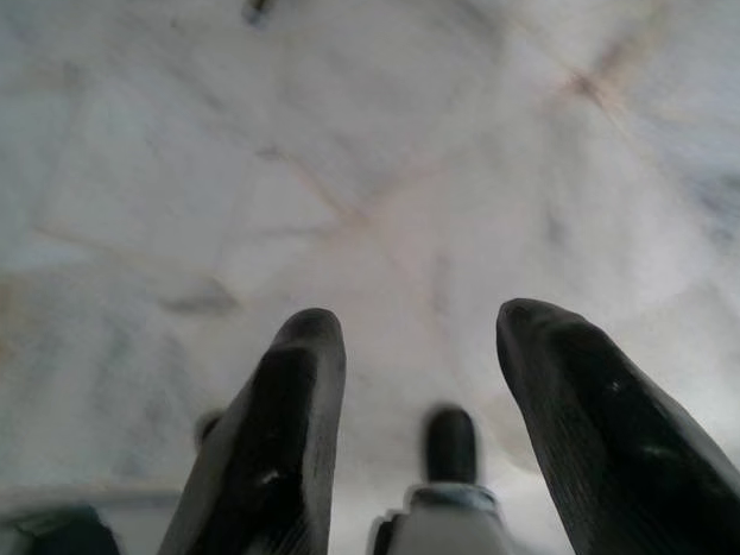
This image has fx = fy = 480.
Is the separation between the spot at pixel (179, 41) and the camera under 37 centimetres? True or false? False
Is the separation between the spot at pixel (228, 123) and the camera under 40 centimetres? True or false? False
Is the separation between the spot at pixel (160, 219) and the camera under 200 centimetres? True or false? True
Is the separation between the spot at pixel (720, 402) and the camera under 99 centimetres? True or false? True
